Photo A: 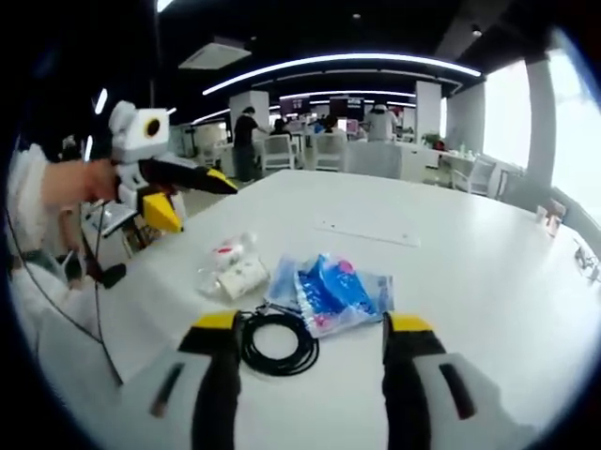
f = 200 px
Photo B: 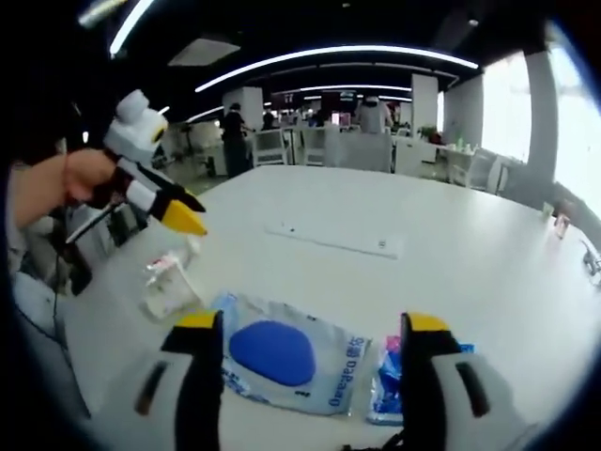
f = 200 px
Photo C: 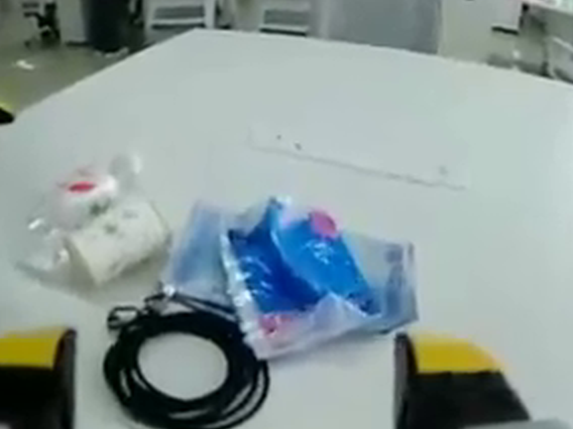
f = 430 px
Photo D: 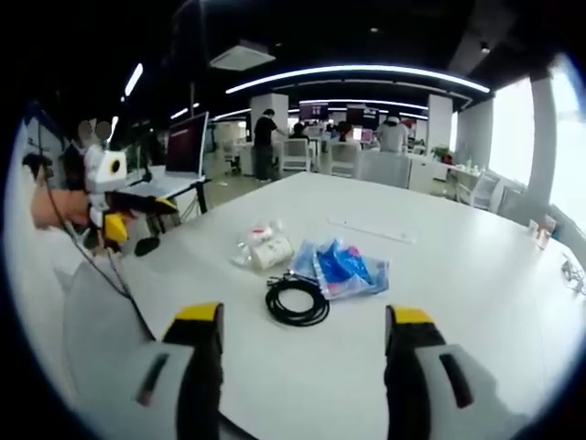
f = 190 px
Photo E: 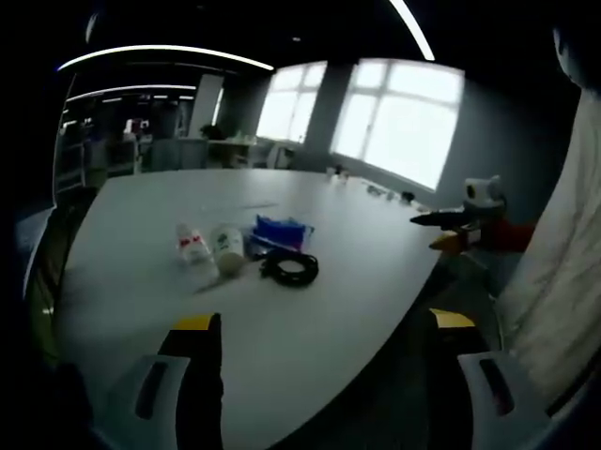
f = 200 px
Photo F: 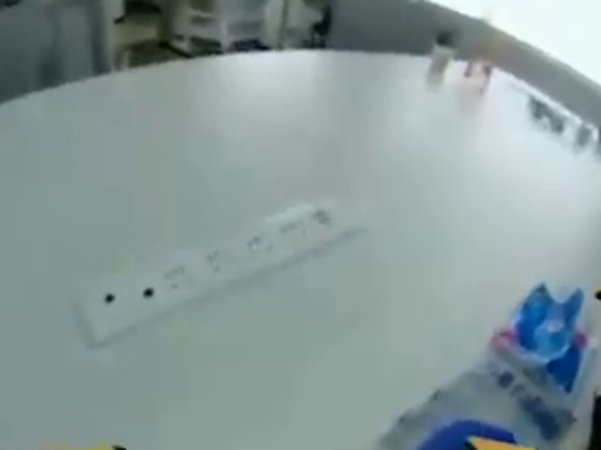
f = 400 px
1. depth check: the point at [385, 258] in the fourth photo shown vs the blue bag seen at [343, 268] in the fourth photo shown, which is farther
the point at [385, 258] in the fourth photo shown
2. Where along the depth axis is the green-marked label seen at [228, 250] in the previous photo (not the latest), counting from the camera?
~0.329 metres
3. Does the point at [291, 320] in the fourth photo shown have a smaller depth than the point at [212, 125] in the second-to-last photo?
yes
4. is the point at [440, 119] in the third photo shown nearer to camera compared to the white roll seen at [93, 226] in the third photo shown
no
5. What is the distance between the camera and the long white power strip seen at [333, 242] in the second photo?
~0.397 metres
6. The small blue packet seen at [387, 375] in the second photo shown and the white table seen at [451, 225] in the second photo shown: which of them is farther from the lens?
the white table
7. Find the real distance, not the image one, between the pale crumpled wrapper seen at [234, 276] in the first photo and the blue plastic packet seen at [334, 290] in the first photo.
~0.162 metres
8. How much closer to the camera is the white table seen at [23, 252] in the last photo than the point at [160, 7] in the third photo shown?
2.291 metres
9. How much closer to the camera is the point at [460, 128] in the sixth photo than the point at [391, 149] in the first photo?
0.422 metres
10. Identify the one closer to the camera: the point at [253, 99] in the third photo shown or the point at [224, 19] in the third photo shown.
the point at [253, 99] in the third photo shown
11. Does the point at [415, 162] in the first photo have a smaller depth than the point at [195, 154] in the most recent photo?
no
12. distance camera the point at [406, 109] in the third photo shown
~0.685 metres
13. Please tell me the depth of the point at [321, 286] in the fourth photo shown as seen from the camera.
~0.361 metres
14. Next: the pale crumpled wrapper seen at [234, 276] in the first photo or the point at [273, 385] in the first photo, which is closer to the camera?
the point at [273, 385] in the first photo
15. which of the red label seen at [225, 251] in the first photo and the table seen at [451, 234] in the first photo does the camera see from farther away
the table
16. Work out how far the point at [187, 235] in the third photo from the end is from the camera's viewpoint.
~0.561 metres
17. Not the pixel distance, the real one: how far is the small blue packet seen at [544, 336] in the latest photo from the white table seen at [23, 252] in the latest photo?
~0.517 metres
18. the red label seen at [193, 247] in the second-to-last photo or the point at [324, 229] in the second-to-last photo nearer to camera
the red label seen at [193, 247] in the second-to-last photo
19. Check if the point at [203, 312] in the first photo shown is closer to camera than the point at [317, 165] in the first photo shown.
yes
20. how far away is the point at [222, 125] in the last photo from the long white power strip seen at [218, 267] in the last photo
~0.286 metres
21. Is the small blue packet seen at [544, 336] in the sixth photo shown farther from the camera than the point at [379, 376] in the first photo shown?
yes
